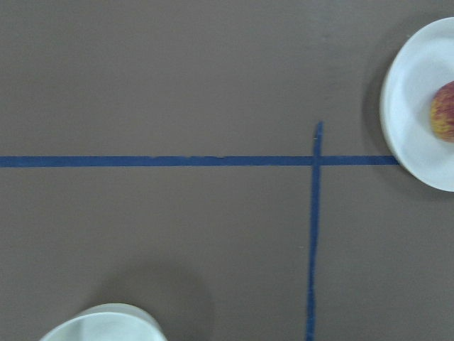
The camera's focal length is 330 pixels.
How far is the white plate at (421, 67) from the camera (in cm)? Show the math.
Physical span ≈ 15.2 cm
Edge pixels: (417, 32), (417, 177)
Span in pixels = 177 − 32 = 145 px
Distance from the camera = focal length × physical span / span in pixels = 330 × 15.2 / 145 = 34.6 cm
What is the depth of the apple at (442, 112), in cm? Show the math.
Physical span ≈ 5.6 cm
Edge pixels: (442, 87), (442, 139)
Span in pixels = 139 − 87 = 52 px
Distance from the camera = focal length × physical span / span in pixels = 330 × 5.6 / 52 = 35.5 cm
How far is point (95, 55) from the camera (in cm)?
30.9
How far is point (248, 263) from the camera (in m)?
0.34
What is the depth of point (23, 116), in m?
0.30
